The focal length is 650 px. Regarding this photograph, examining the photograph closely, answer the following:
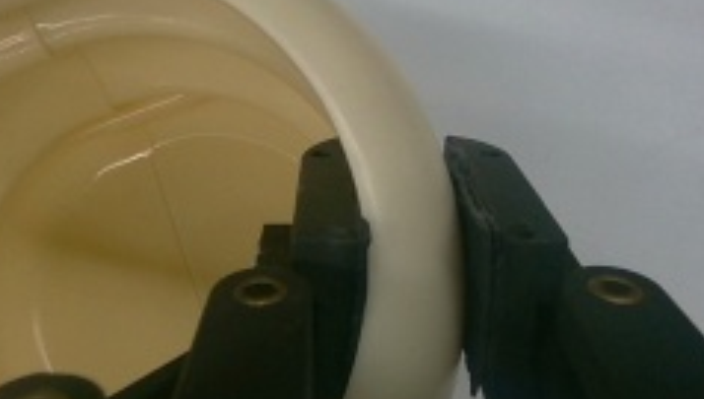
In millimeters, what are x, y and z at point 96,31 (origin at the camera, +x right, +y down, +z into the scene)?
(-54, -36, 134)

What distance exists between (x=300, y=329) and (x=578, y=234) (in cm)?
13.1

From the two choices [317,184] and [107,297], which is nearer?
[317,184]

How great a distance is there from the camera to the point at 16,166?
15.6 cm

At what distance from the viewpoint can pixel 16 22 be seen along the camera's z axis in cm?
12.7

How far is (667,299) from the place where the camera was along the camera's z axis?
0.07 m

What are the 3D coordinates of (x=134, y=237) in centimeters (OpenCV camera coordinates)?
(-5.7, 1.0, 16.9)

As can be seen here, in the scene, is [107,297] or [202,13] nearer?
[202,13]

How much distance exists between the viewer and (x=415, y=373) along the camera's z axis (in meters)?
0.08

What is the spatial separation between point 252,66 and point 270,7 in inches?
2.08

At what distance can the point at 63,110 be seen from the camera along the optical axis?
15.3 cm

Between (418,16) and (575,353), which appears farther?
(418,16)

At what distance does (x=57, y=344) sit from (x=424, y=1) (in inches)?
5.38

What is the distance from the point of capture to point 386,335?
0.263ft

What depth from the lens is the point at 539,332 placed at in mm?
76

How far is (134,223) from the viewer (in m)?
0.17

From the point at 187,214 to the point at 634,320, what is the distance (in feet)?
0.41
